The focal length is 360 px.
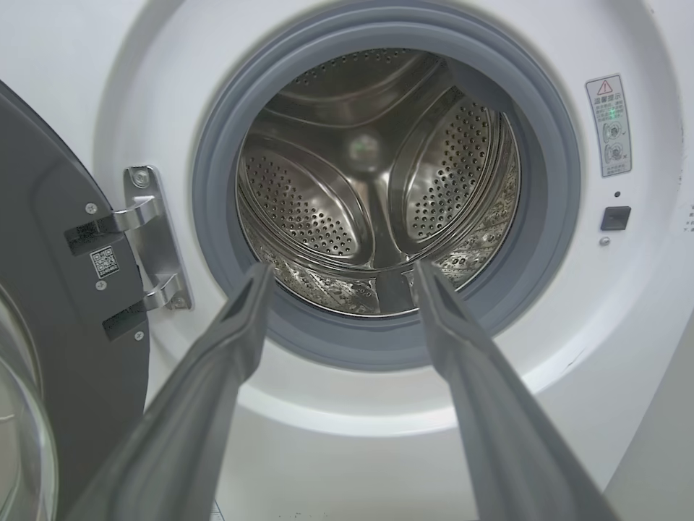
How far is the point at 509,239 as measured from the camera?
15.54 inches

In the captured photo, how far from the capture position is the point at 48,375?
9.66 inches

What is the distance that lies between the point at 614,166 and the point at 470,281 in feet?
0.623

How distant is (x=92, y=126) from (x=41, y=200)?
0.078 meters

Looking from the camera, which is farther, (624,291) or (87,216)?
(624,291)

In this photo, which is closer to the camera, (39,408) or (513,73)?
(39,408)

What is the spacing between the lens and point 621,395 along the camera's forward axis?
1.294 feet

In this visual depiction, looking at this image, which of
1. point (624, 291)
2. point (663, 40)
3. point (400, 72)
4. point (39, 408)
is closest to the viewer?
point (39, 408)

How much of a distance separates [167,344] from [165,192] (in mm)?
160

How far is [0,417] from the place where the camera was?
0.228m

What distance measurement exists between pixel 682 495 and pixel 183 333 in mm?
787

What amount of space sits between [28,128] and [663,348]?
0.576 meters

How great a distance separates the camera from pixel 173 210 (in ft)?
1.052

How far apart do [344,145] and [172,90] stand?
41.4cm

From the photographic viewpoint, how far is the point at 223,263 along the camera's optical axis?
34.3 centimetres

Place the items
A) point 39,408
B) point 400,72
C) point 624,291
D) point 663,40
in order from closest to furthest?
1. point 39,408
2. point 663,40
3. point 624,291
4. point 400,72

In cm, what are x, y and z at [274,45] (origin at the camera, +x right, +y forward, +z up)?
(-5.4, 25.8, 15.8)

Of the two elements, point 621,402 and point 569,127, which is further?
point 621,402

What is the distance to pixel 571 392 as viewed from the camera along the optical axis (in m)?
0.390

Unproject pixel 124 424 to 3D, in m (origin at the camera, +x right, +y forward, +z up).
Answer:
(-0.190, 0.305, -0.140)

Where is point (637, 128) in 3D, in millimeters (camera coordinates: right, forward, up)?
(238, 280, 108)

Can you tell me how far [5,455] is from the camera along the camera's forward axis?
0.235 meters

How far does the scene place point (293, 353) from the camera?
397 mm
